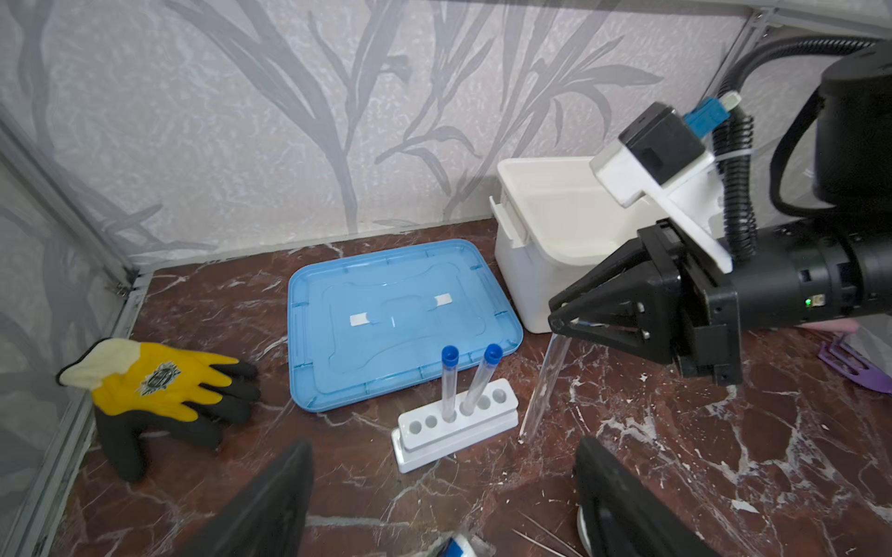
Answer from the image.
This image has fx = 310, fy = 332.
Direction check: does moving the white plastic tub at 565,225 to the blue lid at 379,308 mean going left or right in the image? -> Left.
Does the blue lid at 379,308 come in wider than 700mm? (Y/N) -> N.
